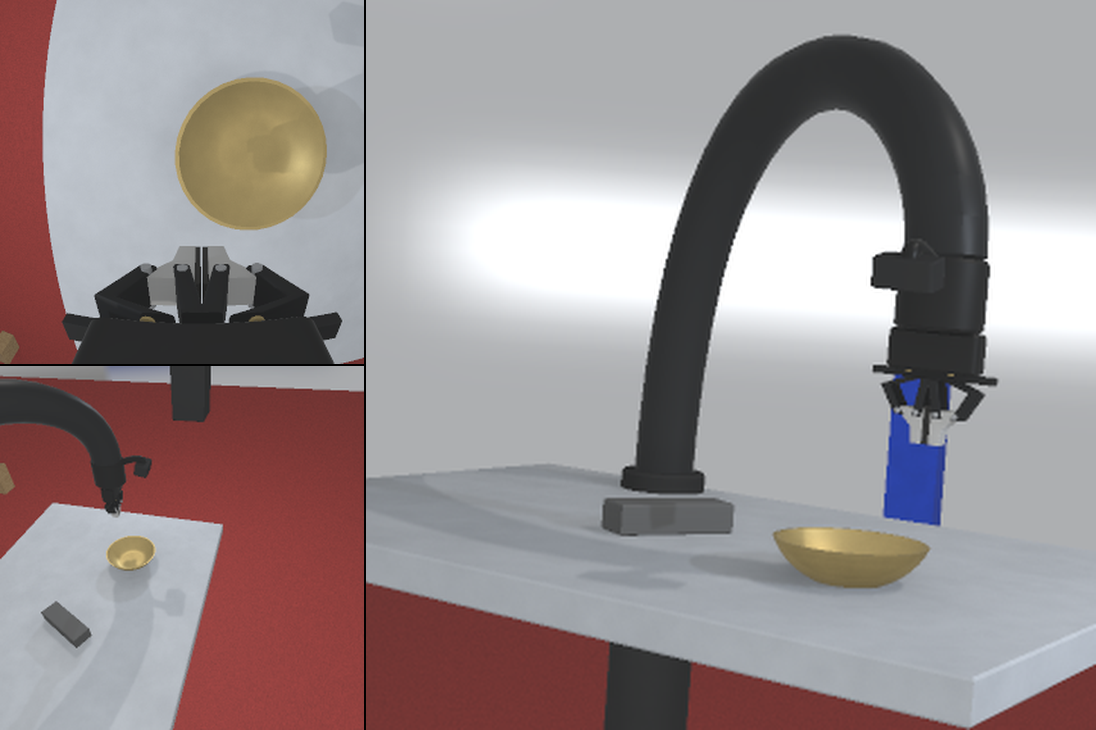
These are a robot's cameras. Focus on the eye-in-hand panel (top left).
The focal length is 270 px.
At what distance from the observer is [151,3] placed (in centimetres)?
18.8

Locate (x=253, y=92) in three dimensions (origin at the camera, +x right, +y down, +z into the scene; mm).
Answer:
(54, -68, 190)

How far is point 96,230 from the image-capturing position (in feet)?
0.82

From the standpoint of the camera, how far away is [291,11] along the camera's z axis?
0.18 metres

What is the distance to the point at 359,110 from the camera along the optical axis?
20.3 centimetres

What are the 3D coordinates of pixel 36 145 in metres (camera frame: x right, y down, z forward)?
(-0.722, -0.166, 1.172)

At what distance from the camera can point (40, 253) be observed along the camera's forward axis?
1.35m

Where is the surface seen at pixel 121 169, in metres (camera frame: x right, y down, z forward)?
(-0.054, -0.010, 0.231)

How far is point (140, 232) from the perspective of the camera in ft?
0.81

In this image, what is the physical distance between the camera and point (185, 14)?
190mm

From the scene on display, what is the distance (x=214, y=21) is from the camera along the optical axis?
0.624 ft

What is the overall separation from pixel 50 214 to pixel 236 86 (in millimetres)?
214

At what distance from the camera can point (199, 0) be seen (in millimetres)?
185

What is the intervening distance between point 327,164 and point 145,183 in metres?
0.17
